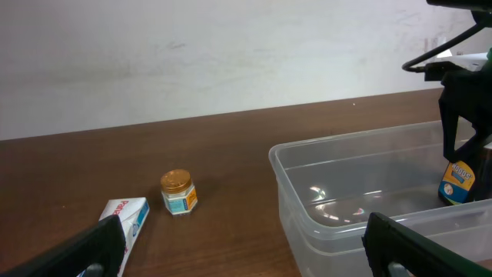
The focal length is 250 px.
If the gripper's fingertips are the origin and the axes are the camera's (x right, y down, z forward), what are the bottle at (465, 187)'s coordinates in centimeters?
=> (25.6, 2.3, 19.3)
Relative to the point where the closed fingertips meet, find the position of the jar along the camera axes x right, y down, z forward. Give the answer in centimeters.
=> (-8.6, 3.4, 22.3)
